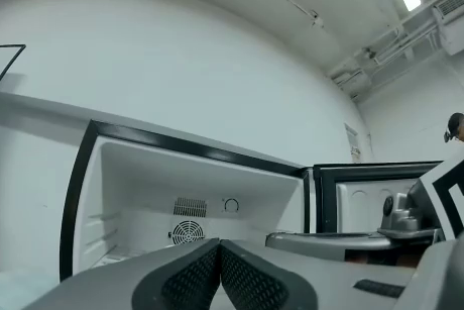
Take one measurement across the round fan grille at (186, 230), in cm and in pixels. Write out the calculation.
Actual size ≈ 8.2 cm
Edge pixels: (169, 235), (201, 227)
Size in the image = √((201 - 169)² + (235 - 227)²) = 33 px
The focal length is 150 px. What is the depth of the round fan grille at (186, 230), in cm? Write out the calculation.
Depth = focal length × actual size / size in the image = 150 × 8.2 / 33 = 37.3 cm
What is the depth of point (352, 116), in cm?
177.8
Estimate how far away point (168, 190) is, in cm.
37.8
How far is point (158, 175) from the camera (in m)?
0.295
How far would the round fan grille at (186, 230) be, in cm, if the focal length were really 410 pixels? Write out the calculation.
Depth = focal length × actual size / size in the image = 410 × 8.2 / 33 = 101.9 cm
